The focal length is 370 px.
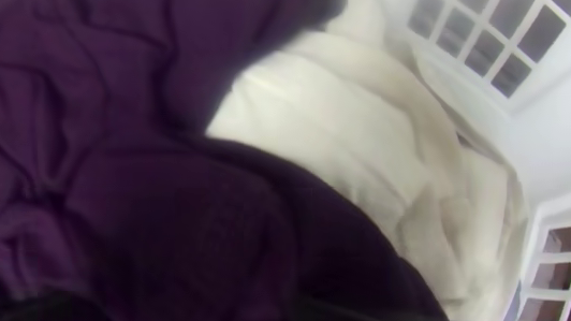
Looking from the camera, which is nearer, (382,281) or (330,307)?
(330,307)

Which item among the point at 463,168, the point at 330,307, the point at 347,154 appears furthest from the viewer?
the point at 463,168

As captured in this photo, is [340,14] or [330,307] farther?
[340,14]

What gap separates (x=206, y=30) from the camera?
136 millimetres

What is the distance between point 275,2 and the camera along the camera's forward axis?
0.140 m

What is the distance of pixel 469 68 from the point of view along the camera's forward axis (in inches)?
8.22

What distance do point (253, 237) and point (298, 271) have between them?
0.018 m

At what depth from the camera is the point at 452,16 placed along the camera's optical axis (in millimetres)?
191

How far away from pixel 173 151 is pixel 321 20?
88mm

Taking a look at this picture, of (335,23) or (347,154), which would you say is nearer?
(347,154)

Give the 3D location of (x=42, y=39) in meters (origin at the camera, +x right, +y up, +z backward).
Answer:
(-0.100, 0.057, -0.129)

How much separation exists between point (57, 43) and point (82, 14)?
1.7 cm

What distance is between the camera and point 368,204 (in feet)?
0.450

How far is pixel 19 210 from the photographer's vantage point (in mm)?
122

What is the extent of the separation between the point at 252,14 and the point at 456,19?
0.423 feet

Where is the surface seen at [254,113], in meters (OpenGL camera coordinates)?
(-0.011, 0.018, -0.137)

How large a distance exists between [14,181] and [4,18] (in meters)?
0.079

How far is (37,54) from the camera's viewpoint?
0.130 m

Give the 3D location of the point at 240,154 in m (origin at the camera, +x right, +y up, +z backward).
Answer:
(-0.016, 0.002, -0.130)

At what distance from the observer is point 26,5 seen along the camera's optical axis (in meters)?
0.127

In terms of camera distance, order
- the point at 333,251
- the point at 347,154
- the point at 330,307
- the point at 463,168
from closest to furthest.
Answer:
the point at 330,307, the point at 333,251, the point at 347,154, the point at 463,168

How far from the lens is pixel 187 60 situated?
13.6 centimetres

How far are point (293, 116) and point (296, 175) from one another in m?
0.024
